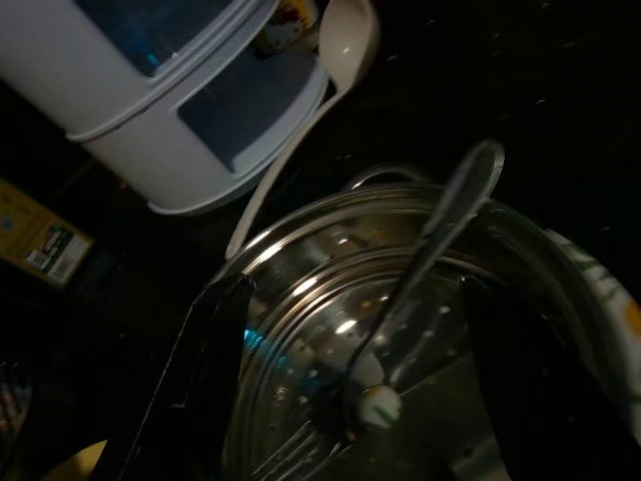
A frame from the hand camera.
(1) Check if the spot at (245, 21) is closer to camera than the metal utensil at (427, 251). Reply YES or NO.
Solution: NO
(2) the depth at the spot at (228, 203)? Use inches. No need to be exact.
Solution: approx. 15in
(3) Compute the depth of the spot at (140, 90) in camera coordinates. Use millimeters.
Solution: approx. 310mm
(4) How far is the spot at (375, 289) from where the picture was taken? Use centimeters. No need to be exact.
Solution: approx. 22cm
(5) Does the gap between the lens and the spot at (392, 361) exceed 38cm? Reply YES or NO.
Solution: NO
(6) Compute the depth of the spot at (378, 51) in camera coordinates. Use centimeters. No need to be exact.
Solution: approx. 39cm
